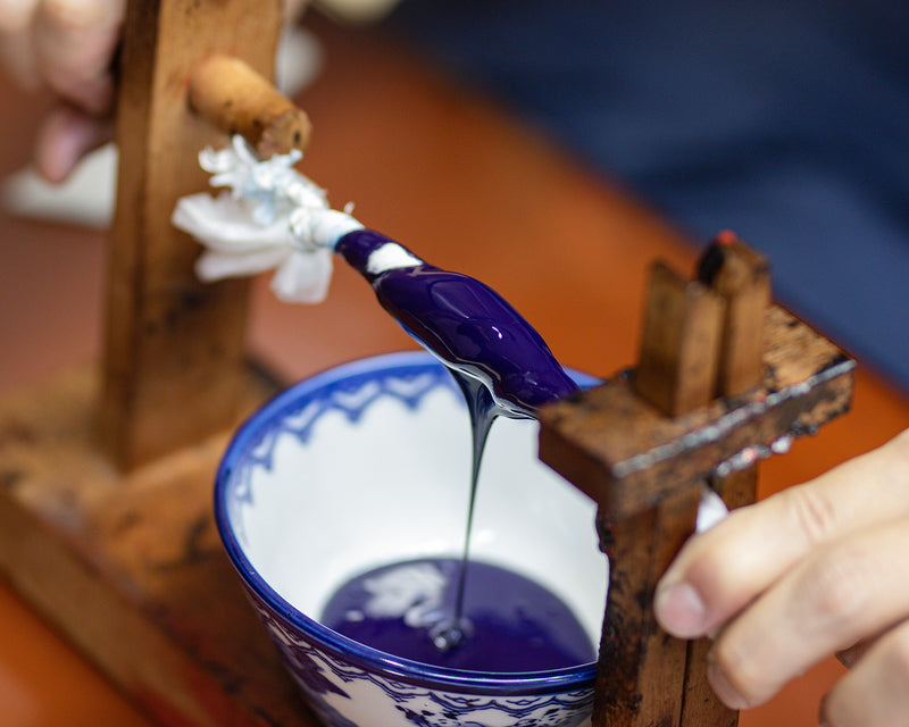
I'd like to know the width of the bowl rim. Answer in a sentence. It measures about 9.9 centimeters.
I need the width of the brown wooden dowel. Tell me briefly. Maybe 2.0 centimeters.
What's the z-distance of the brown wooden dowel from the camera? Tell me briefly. Close to 52.1 centimeters.
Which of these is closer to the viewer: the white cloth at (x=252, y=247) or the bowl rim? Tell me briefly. The bowl rim, by the look of it.
